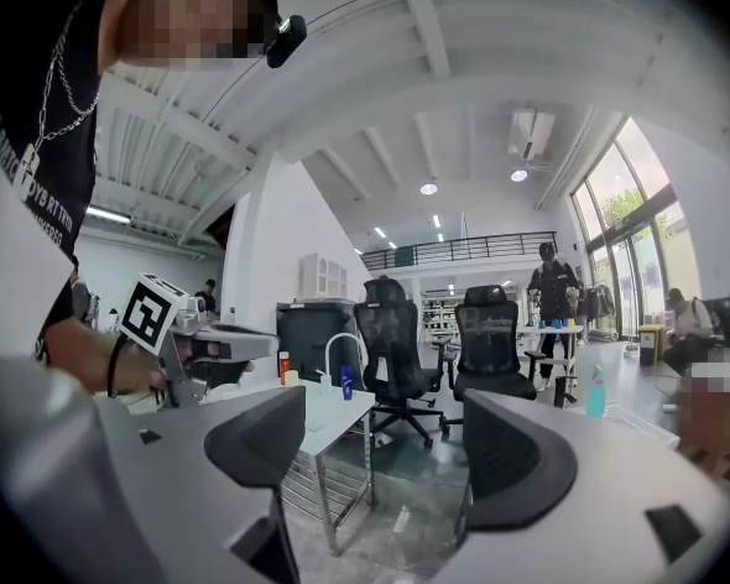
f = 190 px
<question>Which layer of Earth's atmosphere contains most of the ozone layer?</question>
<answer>The stratosphere</answer>
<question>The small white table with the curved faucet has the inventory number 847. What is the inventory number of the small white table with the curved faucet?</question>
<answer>Its inventory number is 847.</answer>
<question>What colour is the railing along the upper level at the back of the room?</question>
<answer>The railing is black.</answer>
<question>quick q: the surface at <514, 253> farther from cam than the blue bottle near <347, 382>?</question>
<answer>Yes.</answer>
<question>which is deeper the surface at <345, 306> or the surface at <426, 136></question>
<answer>The surface at <426, 136>.</answer>
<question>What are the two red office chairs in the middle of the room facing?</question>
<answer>The office chairs are black, not red.</answer>
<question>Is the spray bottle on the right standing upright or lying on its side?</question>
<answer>Standing upright</answer>
